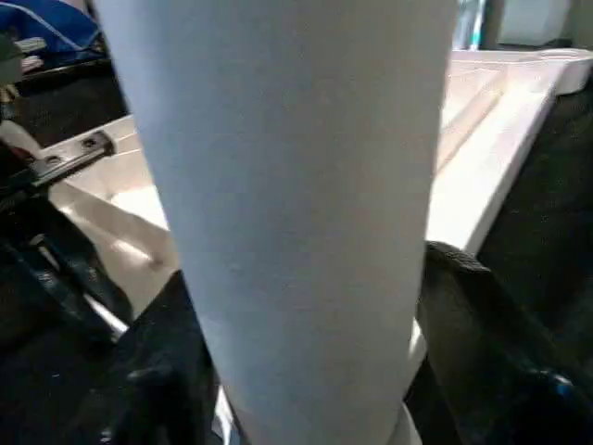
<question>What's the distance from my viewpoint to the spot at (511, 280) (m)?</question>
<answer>It's roughly 0.164 m from the lens.</answer>
